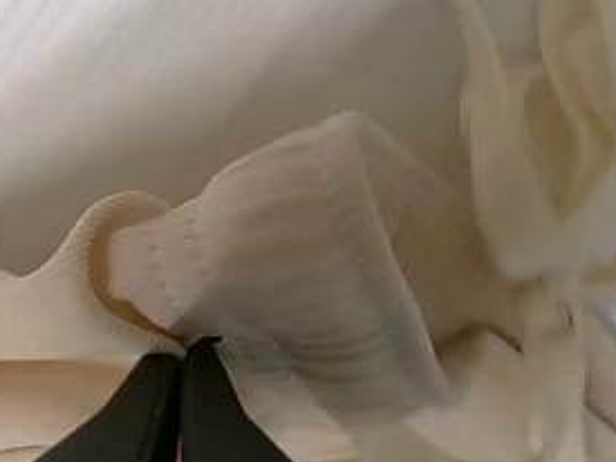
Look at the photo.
**Is distance camera to the spot at pixel (415,227) smaller than 4 in? True or false?**
False.

**Length of the straight line joining the spot at pixel (415,227) and the spot at pixel (437,54)? (Unit: inches) Number only.**
1.5

**Depth of the spot at pixel (97,229) from the viewer? (Unit: inches) Number only.**
7.0

**Calculate the distance from the spot at pixel (352,346) to the spot at pixel (601,236). (Unit: inches) Number only.**
2.9

